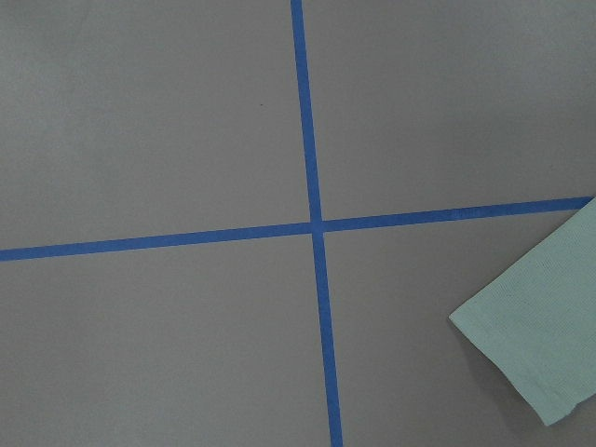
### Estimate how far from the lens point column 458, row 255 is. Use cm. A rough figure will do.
roughly 37 cm

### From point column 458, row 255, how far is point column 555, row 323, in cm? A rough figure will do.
roughly 10 cm

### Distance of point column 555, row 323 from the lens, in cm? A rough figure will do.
roughly 36 cm

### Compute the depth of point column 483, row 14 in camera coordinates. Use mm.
roughly 382 mm

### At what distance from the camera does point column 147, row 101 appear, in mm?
roughly 393 mm

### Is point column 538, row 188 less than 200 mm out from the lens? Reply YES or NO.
NO

